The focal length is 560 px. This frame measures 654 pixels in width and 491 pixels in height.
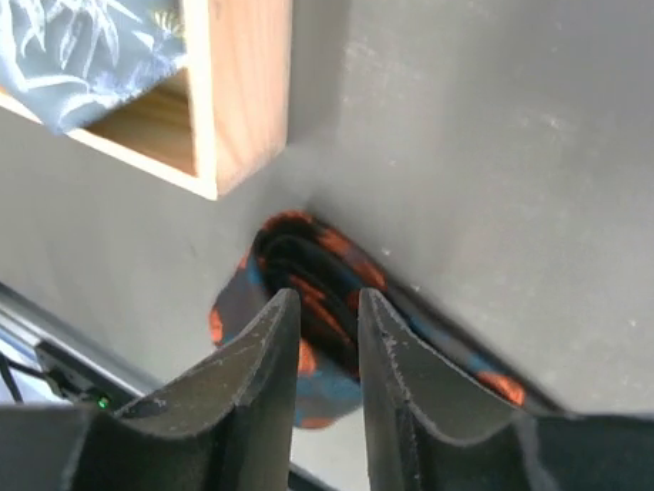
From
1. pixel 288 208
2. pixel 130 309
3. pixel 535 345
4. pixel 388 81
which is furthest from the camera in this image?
pixel 130 309

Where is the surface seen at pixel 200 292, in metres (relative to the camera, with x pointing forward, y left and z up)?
(0.347, 0.078, -0.029)

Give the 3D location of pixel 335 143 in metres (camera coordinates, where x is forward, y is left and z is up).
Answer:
(0.228, -0.004, 0.042)

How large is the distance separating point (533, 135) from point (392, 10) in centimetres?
6.3

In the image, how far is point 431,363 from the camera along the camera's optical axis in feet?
0.309

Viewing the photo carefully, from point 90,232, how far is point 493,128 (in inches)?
11.36

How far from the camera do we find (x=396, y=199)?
22.8cm

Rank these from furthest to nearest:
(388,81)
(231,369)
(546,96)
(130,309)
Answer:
(130,309) → (388,81) → (546,96) → (231,369)

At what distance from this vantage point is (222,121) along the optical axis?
0.630 feet

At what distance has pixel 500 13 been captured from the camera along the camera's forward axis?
6.56 inches

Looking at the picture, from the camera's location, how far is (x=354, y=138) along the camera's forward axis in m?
0.222

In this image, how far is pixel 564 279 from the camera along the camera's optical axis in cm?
20.8

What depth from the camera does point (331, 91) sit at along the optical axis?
0.215m

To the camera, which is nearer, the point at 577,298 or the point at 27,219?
the point at 577,298

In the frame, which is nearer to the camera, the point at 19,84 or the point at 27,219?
the point at 19,84

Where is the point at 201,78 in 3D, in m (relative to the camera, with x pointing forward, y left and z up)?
(0.178, 0.040, 0.054)

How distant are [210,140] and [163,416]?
0.449ft

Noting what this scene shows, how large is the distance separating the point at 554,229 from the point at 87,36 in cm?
17.4

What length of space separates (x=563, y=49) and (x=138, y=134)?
0.532ft

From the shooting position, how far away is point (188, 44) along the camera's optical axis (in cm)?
17.2

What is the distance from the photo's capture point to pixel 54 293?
46.6cm

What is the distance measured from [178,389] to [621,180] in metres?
0.155

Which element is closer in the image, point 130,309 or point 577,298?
point 577,298
